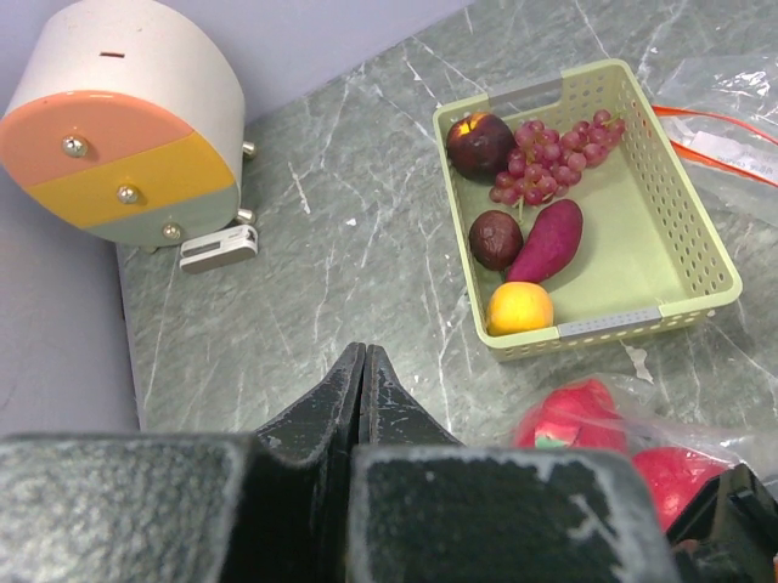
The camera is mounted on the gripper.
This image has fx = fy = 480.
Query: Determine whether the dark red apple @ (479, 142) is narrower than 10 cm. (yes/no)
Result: Yes
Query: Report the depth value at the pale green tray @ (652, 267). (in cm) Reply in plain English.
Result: In this image, the depth of the pale green tray @ (652, 267) is roughly 47.5 cm.
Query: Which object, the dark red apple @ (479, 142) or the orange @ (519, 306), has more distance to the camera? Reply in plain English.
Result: Given the dark red apple @ (479, 142) and the orange @ (519, 306), the farther one from the lens is the dark red apple.
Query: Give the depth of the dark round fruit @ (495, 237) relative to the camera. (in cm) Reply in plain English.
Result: The estimated depth of the dark round fruit @ (495, 237) from the camera is 48.4 cm.
